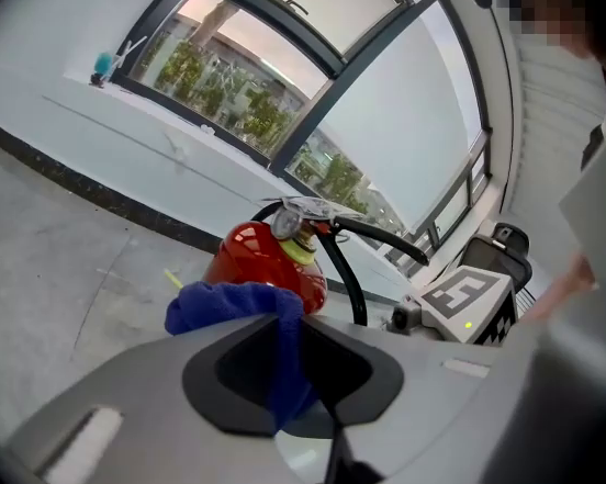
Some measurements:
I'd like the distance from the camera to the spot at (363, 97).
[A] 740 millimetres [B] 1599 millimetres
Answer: [A]
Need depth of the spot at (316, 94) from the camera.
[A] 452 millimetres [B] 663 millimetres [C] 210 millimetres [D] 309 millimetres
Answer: [B]
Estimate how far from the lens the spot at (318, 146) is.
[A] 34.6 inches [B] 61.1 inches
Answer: [A]
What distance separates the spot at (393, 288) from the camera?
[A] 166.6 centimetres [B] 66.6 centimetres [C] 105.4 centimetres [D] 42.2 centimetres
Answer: [A]
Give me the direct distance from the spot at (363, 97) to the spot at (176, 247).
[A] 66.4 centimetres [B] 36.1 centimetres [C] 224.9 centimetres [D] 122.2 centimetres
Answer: [D]
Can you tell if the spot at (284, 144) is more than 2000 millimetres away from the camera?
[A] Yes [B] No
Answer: [B]
